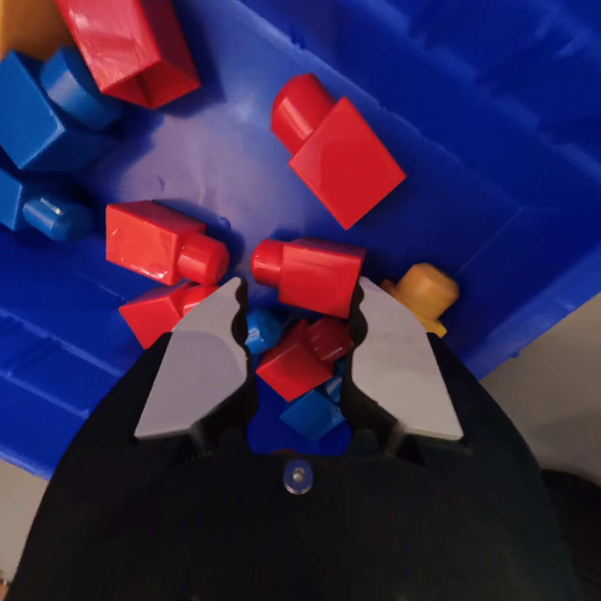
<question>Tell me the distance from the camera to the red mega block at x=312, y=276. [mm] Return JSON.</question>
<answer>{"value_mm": 123}</answer>
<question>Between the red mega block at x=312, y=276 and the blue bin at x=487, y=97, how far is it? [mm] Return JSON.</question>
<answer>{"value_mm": 85}</answer>
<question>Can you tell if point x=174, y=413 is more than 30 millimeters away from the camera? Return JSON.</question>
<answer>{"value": true}</answer>
